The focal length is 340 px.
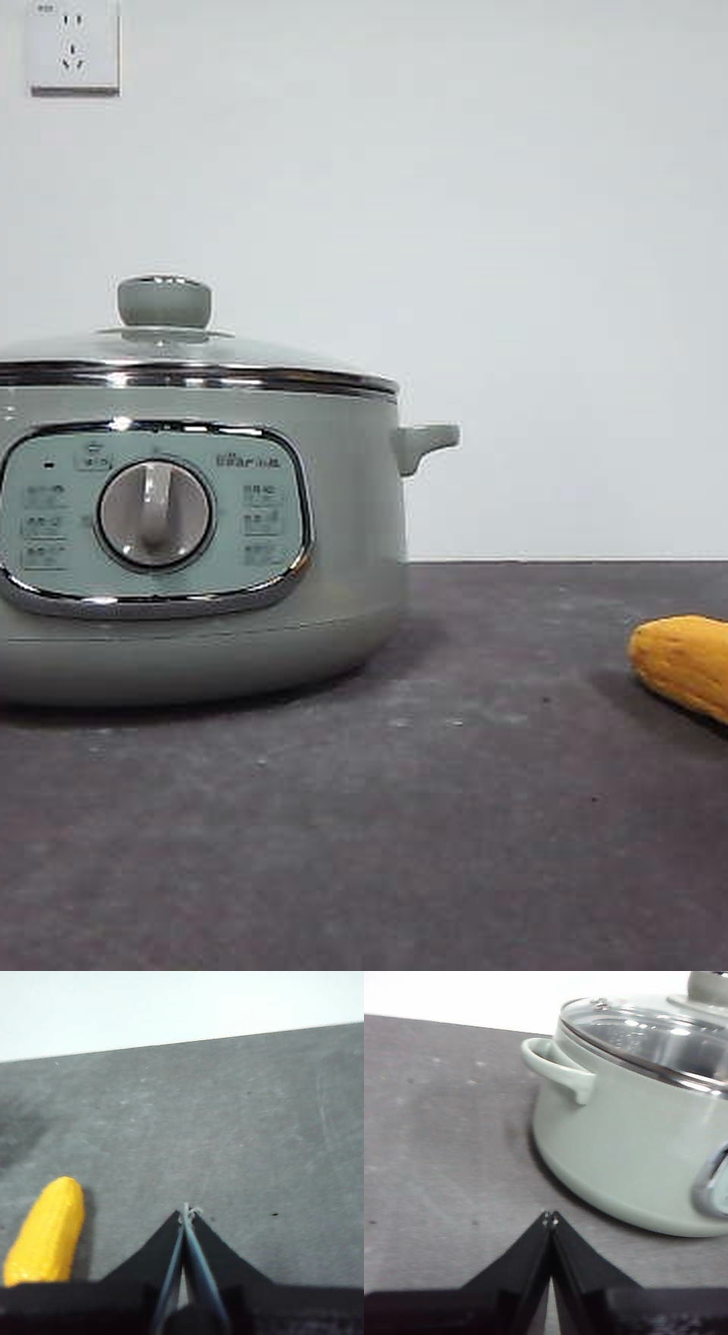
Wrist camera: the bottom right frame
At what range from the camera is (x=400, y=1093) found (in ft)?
1.362

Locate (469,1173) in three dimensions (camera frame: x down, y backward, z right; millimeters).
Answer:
(19, -317, -70)

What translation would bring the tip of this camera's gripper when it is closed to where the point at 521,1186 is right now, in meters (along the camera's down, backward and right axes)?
(0.004, -0.183, -0.024)

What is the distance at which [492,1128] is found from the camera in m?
0.387

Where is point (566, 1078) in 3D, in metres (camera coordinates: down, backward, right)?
(-0.052, -0.239, 0.014)

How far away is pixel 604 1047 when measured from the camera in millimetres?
234

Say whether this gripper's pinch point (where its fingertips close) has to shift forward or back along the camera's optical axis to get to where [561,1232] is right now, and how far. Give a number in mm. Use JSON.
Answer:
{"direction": "back", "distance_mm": 21}

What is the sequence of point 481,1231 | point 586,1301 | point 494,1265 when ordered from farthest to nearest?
1. point 481,1231
2. point 494,1265
3. point 586,1301

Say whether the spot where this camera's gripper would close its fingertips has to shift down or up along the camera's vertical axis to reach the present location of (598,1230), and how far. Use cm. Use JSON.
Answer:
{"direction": "down", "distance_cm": 3.8}

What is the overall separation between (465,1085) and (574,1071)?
0.264m

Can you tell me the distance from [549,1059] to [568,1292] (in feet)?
0.735

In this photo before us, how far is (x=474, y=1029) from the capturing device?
676 millimetres

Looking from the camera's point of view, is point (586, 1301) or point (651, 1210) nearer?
point (586, 1301)

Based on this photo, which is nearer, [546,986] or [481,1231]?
[481,1231]

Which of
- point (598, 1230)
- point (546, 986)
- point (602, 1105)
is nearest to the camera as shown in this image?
point (602, 1105)

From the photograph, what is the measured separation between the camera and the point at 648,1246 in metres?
0.282

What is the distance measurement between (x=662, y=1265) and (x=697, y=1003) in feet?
0.683

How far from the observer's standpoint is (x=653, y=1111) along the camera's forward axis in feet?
0.733

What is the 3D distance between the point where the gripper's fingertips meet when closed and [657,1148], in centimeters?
12.7

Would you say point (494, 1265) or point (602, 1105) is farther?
point (602, 1105)

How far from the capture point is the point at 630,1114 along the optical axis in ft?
0.760

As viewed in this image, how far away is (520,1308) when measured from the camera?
75mm

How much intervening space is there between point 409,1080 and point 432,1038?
0.173 m

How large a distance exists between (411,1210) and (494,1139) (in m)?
0.126

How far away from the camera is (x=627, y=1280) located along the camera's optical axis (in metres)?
0.082

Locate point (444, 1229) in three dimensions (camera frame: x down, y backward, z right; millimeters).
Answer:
(58, -259, -76)

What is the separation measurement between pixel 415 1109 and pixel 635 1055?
267 mm
